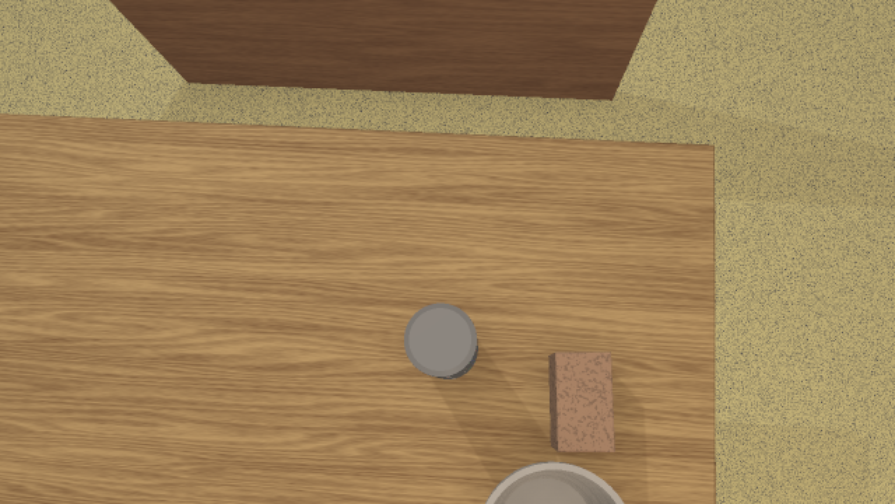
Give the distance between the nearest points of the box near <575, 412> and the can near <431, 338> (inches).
approximately 2.5 inches
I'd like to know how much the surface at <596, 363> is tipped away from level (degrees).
approximately 0 deg
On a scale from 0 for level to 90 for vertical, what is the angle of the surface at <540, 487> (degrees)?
approximately 1 deg
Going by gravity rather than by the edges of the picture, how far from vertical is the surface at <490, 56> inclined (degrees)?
approximately 0 deg
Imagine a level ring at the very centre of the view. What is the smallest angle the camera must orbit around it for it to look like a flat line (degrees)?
approximately 79 deg
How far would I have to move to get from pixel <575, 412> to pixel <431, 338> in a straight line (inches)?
approximately 5.6 inches
